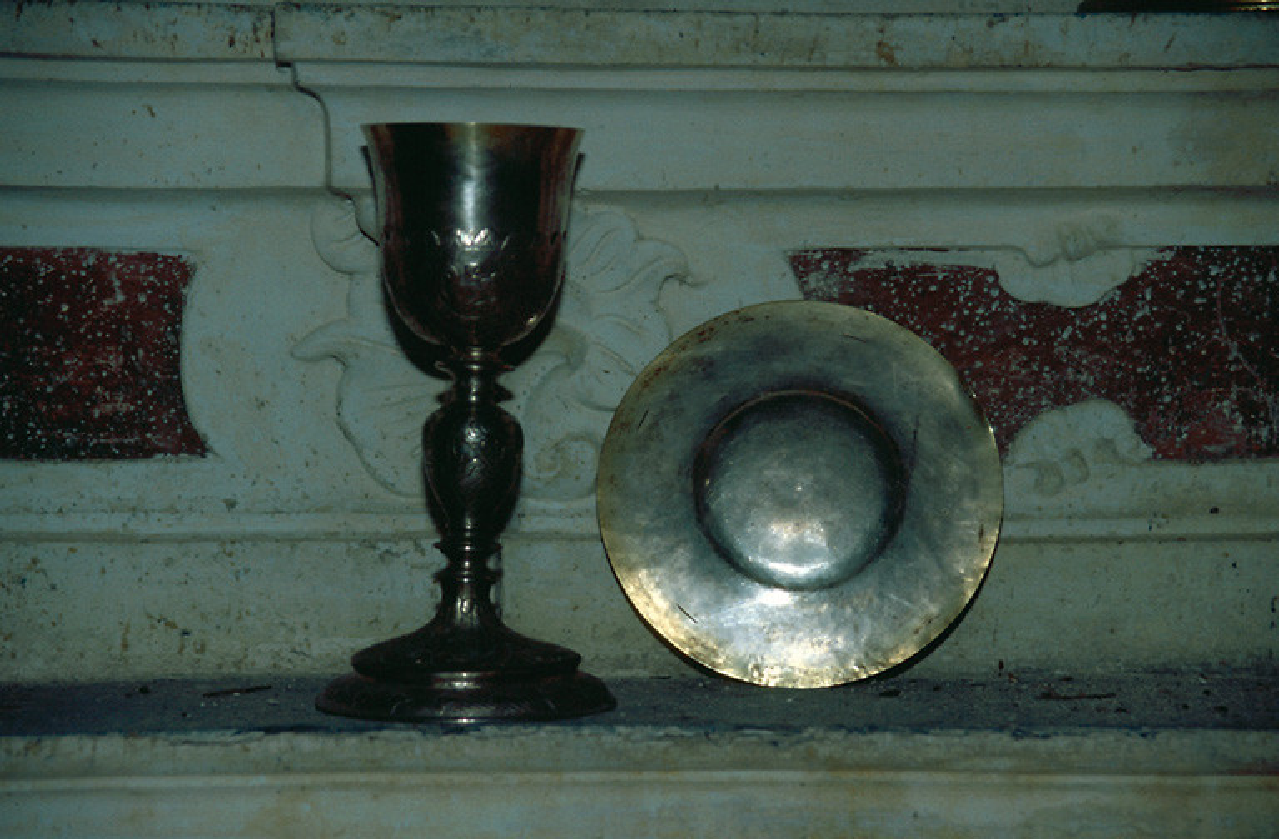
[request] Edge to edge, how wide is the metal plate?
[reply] The real-world width of the metal plate is close to 15.6 cm.
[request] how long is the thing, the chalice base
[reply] The length of the chalice base is about 10.1 cm.
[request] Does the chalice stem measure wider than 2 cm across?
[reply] yes
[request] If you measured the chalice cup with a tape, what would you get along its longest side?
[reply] Tip to tip, the chalice cup measures about 22.6 cm.
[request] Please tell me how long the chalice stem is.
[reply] Lengthwise, the chalice stem comes in at around 10.5 cm.
